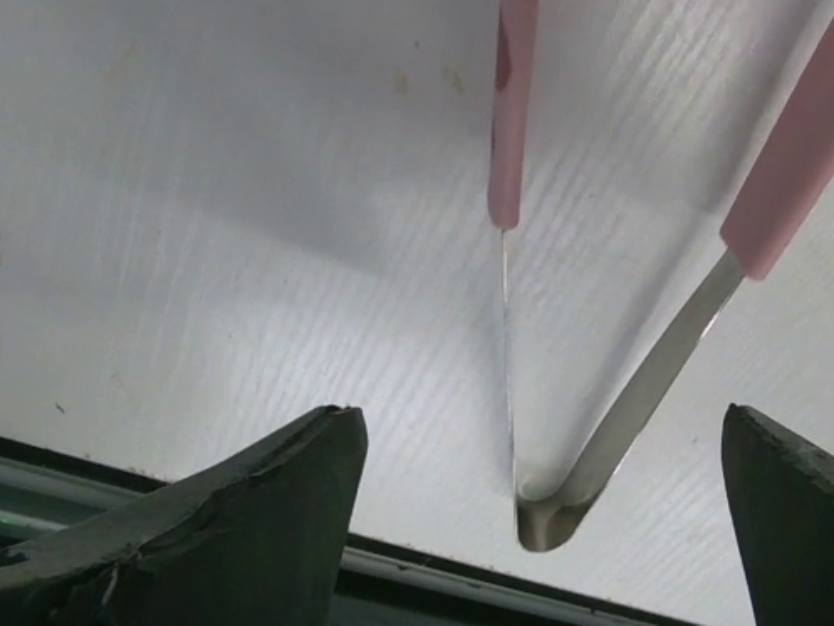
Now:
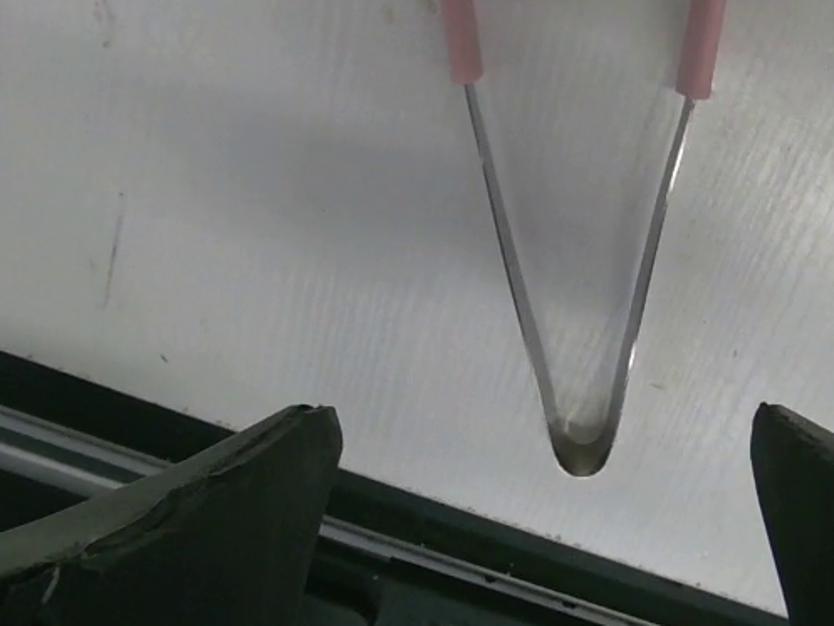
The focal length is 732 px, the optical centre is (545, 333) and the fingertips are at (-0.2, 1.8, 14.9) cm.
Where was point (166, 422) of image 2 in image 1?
[62, 465]
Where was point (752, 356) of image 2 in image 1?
[710, 441]
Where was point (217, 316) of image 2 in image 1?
[137, 372]
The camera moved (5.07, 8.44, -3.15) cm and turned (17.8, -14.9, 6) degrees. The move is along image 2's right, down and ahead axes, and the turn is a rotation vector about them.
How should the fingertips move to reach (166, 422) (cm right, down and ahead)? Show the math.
Match in image 1: (62, 465)
Lens distortion: small
Corrected for the turn = (62, 465) rotated by (-17.8, 14.9, -6) degrees = (290, 730)
Shift in y = 730 − 422 = 308 px
Pixels from centre = 730 − 333 = 397 px
Depth = (focal length × move down − pixels from centre × move ahead) ÷ shift = (732 × 8.44 − 397 × (-3.15)) ÷ 308 = (6178.08 − (-1250.55)) ÷ 308 = 7428.63 ÷ 308 = 24.1 cm
Right of the camera = (x − centre x) × depth ÷ focal length = (166 − 545) × 24.1 ÷ 732 = -12.5 cm
Down from the camera = (y − centre y) × depth ÷ focal length = (422 − 333) × 24.1 ÷ 732 = 2.9 cm
Offset = (right, down, depth) − fingertips = (-12.5, 2.9, 24.1) − (-0.2, 1.8, 14.9) = (-12.3, 1.1, 9.2) cm
Between the fingers? no
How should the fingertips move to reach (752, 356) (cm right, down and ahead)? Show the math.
Match in image 1: (710, 441)
Lens distortion: small
Corrected for the turn = (710, 441) rotated by (-17.8, 14.9, -6) degrees = (987, 687)
Shift in y = 687 − 356 = 331 px
Pixels from centre = 687 − 333 = 354 px
Depth = (focal length × move down − pixels from centre × move ahead) ÷ shift = (732 × 8.44 − 354 × (-3.15)) ÷ 331 = (6178.08 − (-1115.1)) ÷ 331 = 7293.18 ÷ 331 = 22.0 cm
Right of the camera = (x − centre x) × depth ÷ focal length = (752 − 545) × 22.0 ÷ 732 = 6.2 cm
Down from the camera = (y − centre y) × depth ÷ focal length = (356 − 333) × 22.0 ÷ 732 = 0.7 cm
Offset = (right, down, depth) − fingertips = (6.2, 0.7, 22.0) − (-0.2, 1.8, 14.9) = (6.4, -1.1, 7.1) cm
Between the fingers? no
